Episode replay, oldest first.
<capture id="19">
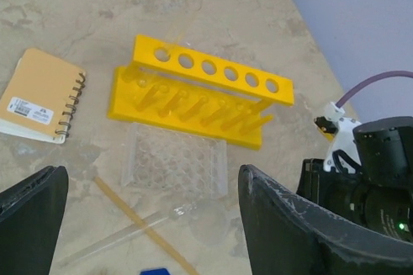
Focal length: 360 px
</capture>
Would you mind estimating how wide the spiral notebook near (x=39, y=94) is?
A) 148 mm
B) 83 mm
B
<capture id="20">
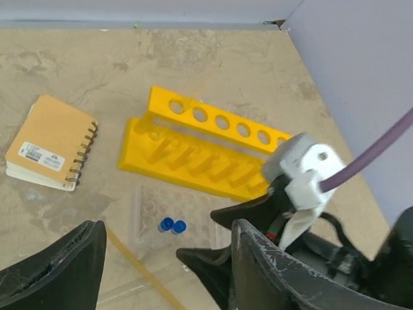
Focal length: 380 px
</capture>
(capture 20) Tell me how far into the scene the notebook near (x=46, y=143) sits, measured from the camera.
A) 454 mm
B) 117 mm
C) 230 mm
A
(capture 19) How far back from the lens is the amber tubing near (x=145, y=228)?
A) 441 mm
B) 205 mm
A
